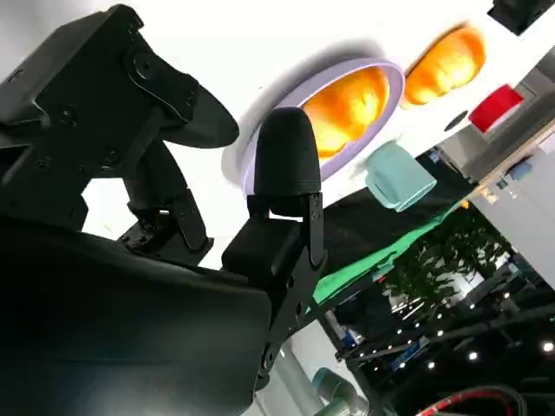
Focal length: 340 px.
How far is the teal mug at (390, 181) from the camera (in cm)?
53.8
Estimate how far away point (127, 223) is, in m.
0.295
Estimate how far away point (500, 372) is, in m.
3.648
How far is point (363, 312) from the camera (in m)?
3.618
